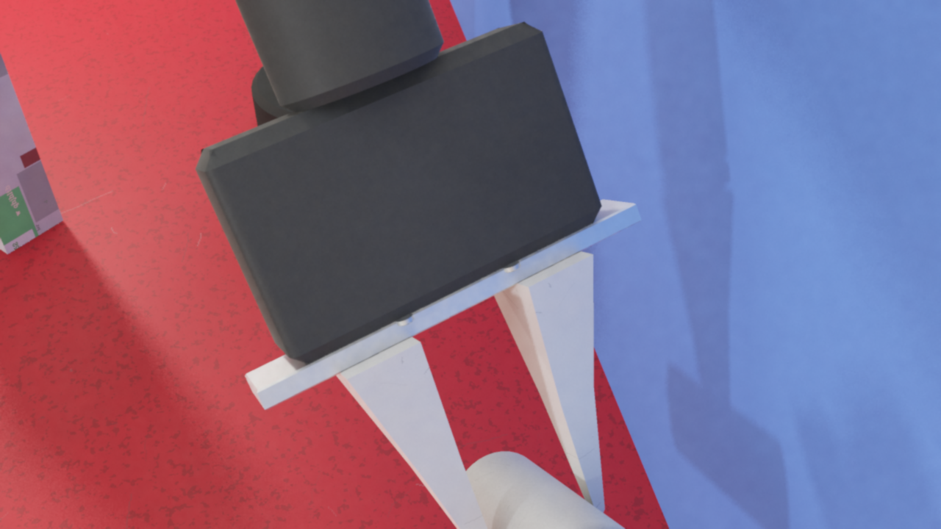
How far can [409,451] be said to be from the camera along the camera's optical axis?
0.265 m

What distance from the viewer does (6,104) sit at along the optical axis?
49.5 cm

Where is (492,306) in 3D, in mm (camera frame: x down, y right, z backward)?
(22, 11, -509)

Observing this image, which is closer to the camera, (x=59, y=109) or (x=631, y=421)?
(x=631, y=421)

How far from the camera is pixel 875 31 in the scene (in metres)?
0.220

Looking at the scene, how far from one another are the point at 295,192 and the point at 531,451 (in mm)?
237

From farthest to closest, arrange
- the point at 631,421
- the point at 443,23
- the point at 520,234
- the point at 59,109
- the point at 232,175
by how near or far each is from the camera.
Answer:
the point at 443,23 > the point at 59,109 > the point at 631,421 > the point at 520,234 > the point at 232,175

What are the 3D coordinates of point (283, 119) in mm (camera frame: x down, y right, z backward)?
(-37, -47, -244)

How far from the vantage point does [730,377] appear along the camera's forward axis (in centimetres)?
32.7

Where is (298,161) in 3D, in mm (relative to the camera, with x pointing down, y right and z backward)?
(-26, -43, -240)

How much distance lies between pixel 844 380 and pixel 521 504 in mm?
100

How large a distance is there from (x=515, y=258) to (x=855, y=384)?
9.5 cm

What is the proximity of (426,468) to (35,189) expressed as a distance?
361 millimetres

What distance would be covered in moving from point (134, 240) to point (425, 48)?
35.5 centimetres

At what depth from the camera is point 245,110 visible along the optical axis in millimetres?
639

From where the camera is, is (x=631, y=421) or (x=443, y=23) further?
(x=443, y=23)

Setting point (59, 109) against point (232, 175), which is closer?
point (232, 175)

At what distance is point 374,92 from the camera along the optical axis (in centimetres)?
24.7

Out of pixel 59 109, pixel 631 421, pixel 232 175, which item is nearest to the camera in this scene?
pixel 232 175

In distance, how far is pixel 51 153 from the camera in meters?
0.603

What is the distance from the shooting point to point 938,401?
216 mm

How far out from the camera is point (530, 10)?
20.32 inches

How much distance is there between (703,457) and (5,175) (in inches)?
15.19
